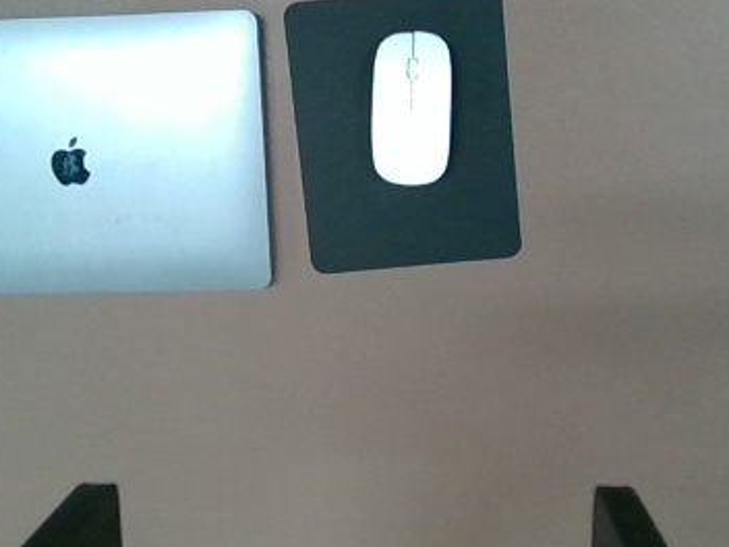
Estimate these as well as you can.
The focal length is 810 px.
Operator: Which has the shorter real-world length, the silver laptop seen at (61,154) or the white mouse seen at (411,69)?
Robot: the white mouse
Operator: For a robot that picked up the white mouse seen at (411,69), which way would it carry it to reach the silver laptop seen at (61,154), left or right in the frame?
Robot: left
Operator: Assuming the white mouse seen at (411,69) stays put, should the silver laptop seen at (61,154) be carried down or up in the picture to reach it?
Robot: up
